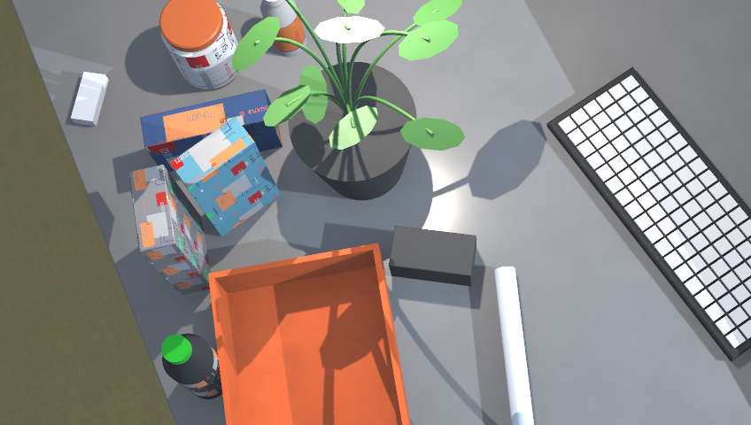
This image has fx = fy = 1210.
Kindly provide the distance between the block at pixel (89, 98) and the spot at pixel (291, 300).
0.38 meters.
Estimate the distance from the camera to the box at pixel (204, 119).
1.44 meters.
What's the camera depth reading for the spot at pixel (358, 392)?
1.42 meters.
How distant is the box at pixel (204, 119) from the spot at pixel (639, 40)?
0.56 meters.
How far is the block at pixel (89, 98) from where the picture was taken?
1.55 meters.
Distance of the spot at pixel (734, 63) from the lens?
1.51 meters.
